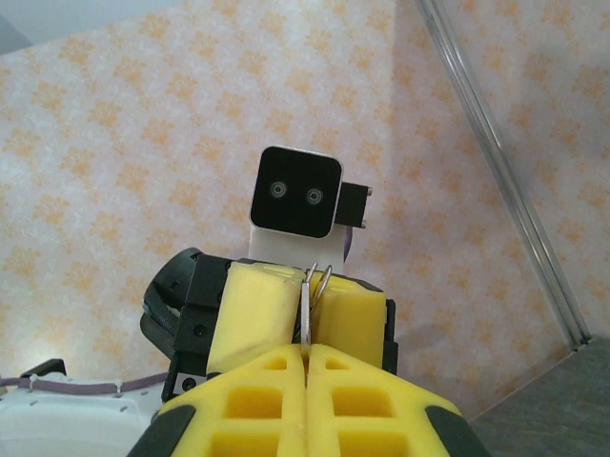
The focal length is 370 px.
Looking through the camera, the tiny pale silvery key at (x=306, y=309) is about ninety-four millimetres away.
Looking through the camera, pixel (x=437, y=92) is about seven hundred eighty-five millimetres away.
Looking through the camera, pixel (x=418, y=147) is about seven hundred sixty-seven millimetres away.
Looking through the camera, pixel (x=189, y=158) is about six hundred seventy-five millimetres away.
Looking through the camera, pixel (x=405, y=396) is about sixty-eight millimetres away.
